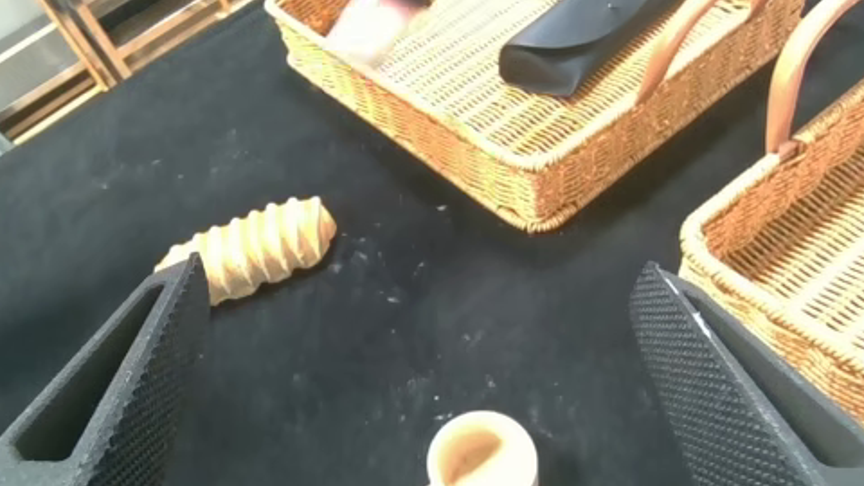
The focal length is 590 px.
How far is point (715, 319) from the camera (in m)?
0.10
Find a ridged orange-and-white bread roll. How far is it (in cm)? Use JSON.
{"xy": [274, 242], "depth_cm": 44.3}
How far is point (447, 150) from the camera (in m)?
0.45
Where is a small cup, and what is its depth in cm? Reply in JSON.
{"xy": [494, 485], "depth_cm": 29.4}
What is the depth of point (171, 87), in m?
0.69
